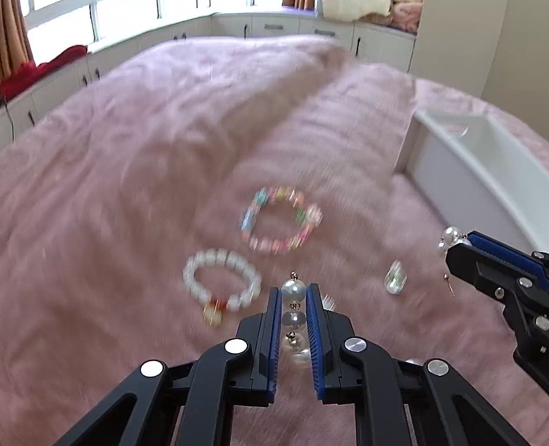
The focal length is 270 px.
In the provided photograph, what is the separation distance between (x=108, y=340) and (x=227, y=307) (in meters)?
0.11

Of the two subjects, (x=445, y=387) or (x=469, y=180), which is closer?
(x=445, y=387)

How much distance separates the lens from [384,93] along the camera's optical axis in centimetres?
49.4

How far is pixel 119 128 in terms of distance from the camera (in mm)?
438

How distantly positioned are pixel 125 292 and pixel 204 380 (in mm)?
189

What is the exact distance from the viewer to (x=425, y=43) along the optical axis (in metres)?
0.89

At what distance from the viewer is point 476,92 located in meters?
0.91

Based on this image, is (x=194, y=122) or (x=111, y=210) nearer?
(x=111, y=210)

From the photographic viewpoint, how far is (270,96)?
0.41m

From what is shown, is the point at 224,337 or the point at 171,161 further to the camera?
the point at 171,161

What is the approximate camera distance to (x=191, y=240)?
0.840ft

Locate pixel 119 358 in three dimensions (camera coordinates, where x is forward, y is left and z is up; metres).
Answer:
(0.176, 0.129, -0.110)

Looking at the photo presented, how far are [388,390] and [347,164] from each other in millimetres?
302

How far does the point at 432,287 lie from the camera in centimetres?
23.3

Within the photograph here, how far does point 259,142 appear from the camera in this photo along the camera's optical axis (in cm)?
35.5

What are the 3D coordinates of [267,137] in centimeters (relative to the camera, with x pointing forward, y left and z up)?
(36.2, 1.1, 11.9)

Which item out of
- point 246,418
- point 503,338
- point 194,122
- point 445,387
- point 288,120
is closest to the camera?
point 445,387

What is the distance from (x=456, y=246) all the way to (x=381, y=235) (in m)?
0.15

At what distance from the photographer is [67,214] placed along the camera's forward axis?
0.854 feet

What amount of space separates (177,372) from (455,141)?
321 mm

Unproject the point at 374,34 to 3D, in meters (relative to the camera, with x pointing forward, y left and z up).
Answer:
(1.206, -0.562, 1.095)

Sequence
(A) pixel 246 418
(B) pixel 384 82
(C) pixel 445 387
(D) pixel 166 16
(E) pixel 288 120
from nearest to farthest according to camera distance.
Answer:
(C) pixel 445 387
(A) pixel 246 418
(E) pixel 288 120
(B) pixel 384 82
(D) pixel 166 16

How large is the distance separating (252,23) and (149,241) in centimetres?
187.4
